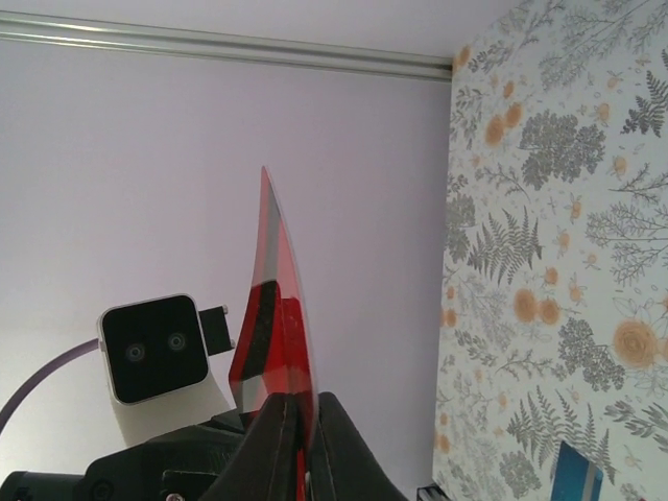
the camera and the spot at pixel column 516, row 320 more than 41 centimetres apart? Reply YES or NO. YES
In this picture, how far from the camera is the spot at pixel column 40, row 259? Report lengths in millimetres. Roughly 630 millimetres
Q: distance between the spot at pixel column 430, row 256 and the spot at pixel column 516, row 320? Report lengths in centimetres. Roughly 23.3 centimetres
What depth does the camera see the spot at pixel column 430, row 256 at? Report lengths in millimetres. Roughly 780 millimetres
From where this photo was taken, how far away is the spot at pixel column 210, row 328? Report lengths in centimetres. Roughly 20.9 centimetres
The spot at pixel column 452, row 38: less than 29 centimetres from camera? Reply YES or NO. NO
